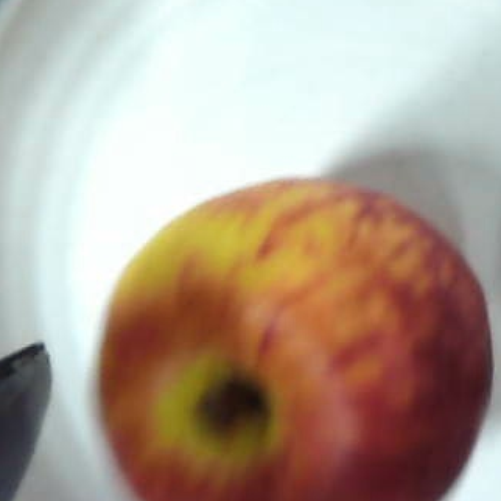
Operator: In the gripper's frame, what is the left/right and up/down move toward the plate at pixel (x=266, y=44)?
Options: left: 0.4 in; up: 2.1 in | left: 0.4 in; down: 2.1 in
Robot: left: 0.4 in; up: 2.1 in
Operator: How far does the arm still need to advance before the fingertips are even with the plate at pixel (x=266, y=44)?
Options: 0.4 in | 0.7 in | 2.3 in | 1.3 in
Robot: 2.3 in
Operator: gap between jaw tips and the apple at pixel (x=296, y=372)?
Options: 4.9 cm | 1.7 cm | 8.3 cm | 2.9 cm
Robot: 2.9 cm
